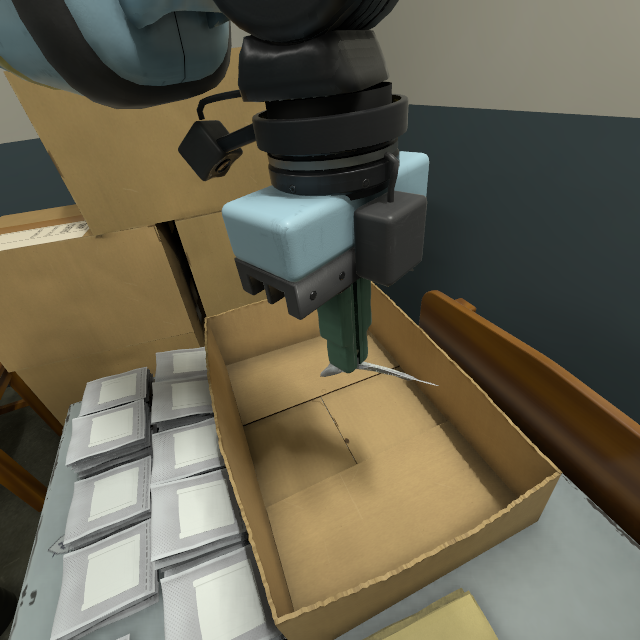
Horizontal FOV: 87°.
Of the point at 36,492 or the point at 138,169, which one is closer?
the point at 138,169

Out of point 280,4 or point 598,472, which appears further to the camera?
point 598,472

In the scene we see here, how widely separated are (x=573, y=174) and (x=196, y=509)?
81.5 centimetres

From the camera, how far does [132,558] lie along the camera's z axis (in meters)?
0.347

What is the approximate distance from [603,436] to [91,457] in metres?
0.591

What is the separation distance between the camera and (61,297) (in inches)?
26.50

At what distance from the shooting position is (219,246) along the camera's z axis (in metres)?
0.701

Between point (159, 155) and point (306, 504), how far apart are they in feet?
2.000

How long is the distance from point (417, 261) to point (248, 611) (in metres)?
0.315

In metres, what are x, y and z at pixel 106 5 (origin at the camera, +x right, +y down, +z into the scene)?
(-0.080, -0.119, 0.126)

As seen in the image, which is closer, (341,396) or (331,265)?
(331,265)

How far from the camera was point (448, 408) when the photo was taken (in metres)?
0.448

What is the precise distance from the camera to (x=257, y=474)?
42.7cm

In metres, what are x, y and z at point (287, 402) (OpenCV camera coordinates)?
(-0.050, 0.126, 0.511)

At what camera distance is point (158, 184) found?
2.019 feet

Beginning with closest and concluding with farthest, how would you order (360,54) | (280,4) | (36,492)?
1. (280,4)
2. (360,54)
3. (36,492)

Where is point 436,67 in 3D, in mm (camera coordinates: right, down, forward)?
(296, -642, 847)

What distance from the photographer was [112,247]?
64.8cm

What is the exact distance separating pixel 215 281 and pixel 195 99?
33.5 centimetres

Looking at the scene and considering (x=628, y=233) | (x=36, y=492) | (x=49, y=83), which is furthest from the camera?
(x=36, y=492)

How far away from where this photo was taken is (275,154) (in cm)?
14.5

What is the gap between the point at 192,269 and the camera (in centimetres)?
70.5

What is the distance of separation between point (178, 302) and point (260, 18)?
2.263 feet
